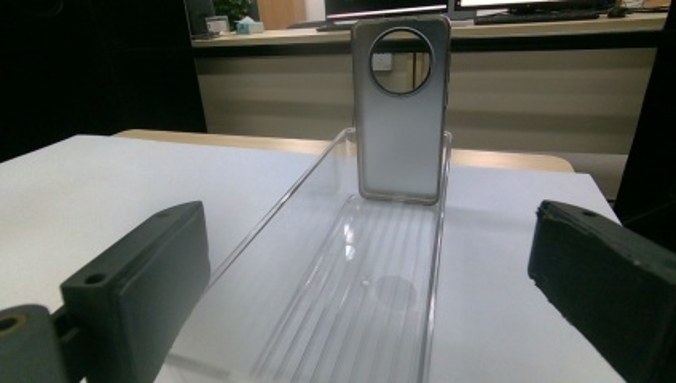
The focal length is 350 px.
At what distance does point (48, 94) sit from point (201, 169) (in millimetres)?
1143

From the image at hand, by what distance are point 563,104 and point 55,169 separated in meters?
1.552

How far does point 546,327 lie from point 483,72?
134.6 cm

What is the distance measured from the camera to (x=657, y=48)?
34.46 inches

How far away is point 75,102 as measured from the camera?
1.291 m

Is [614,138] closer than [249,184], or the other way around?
[249,184]

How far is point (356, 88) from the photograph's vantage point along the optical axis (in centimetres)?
30.6

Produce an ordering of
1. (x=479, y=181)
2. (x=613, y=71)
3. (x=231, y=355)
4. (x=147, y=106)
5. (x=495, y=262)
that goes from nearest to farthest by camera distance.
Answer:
(x=231, y=355)
(x=495, y=262)
(x=479, y=181)
(x=613, y=71)
(x=147, y=106)

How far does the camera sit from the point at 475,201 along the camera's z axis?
1.110ft

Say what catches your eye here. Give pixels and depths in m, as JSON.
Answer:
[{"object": "grey phone case", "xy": [399, 112], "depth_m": 0.305}]

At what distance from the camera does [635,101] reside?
125.3 cm

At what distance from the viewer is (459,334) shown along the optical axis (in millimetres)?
208

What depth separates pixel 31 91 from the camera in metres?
1.130

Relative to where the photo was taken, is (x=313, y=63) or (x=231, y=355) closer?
(x=231, y=355)

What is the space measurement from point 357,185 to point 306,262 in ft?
0.438

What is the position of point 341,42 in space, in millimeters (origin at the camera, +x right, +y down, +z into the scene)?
(15, -467, 1092)

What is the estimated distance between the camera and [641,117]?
960 mm

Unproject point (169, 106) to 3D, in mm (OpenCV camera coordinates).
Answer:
(-704, -354, 1451)
